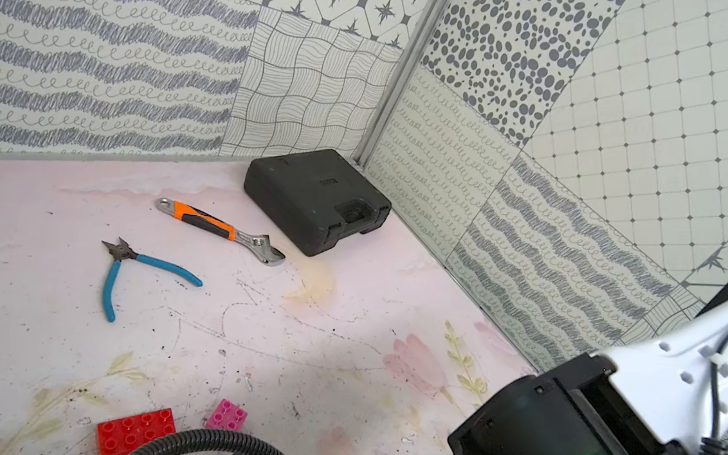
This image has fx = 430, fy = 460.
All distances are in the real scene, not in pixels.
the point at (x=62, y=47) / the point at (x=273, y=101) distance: 34.4 cm
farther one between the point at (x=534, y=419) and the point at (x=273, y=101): The point at (x=273, y=101)
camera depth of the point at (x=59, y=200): 58.9 cm
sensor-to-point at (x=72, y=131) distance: 66.9 cm
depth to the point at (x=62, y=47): 59.4 cm
